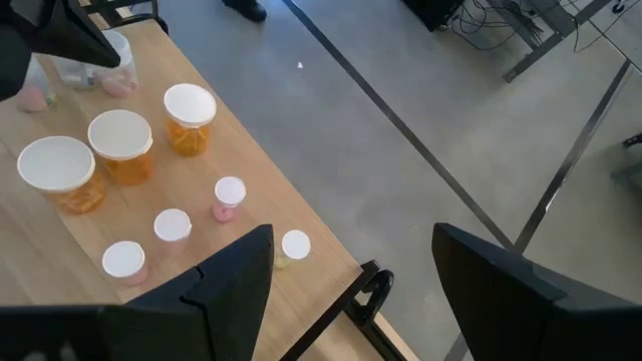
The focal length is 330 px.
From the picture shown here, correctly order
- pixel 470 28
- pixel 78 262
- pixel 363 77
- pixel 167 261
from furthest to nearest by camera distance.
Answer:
pixel 470 28
pixel 363 77
pixel 78 262
pixel 167 261

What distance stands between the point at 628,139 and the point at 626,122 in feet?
1.004

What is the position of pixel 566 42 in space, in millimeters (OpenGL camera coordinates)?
(2431, 1431, -3278)

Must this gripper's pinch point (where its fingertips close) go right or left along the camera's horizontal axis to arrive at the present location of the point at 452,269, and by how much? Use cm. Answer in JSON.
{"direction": "right", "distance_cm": 2.5}

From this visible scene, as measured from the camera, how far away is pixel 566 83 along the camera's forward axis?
2.941 metres

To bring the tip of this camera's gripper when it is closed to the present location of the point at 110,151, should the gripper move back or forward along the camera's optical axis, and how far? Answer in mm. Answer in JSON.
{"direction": "forward", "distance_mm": 148}

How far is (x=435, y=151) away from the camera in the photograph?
1942mm

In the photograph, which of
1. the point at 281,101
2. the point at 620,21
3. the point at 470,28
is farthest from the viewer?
the point at 620,21

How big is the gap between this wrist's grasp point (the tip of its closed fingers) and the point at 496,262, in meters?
0.044

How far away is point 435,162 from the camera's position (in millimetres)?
1910

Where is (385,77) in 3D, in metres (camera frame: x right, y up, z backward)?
(0.364, 0.660, -2.038)

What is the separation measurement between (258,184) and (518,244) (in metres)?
1.972

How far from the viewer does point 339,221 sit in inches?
59.71

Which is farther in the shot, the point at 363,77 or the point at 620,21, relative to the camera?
the point at 620,21

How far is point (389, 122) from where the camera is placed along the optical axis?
1.890 metres

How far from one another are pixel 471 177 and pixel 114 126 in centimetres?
201.2

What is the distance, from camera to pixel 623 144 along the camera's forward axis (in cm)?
289.2

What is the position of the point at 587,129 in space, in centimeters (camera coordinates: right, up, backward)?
(222.2, 45.4, -275.4)

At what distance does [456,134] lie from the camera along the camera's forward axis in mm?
2078

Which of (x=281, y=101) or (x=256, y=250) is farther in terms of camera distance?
(x=281, y=101)

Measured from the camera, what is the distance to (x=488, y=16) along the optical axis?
2.653 metres

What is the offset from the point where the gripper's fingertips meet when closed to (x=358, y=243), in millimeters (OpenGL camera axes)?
(133, -261, -1400)

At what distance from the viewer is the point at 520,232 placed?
1.944 meters

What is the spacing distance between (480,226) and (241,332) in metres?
1.995

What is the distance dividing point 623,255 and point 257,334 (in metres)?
3.034

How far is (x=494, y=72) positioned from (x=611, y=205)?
52.58 inches

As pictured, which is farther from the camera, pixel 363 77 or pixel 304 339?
pixel 363 77
